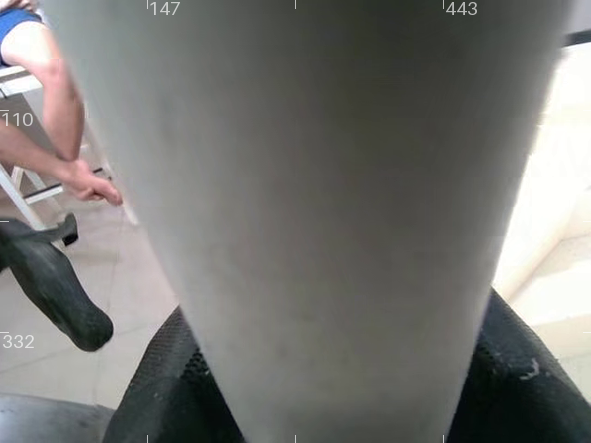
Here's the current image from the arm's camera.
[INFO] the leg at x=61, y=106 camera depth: 909 millimeters
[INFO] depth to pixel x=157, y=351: 63 millimeters
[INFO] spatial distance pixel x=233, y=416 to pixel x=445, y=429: 36 millimeters
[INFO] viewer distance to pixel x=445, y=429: 62 millimeters
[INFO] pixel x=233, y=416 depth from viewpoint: 63 millimeters
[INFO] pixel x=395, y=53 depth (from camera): 38 millimeters
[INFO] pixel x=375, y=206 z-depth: 46 millimeters
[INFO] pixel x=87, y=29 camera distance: 41 millimeters
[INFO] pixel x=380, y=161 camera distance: 43 millimeters
